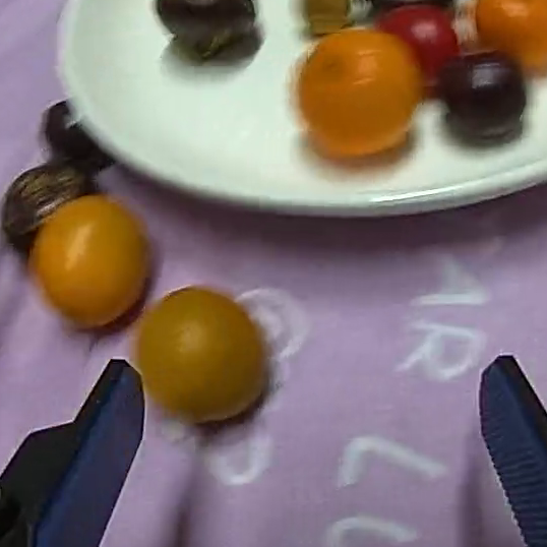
1. If this photo were mirrored by mistake, on which side of the orange at pixel column 361, row 84 would the dark fruit at pixel column 485, row 88 appear, right or left?
Left
2. To slide the orange at pixel column 361, row 84 toward the centre of the photo, which side of it should you push on, right or left?
Right
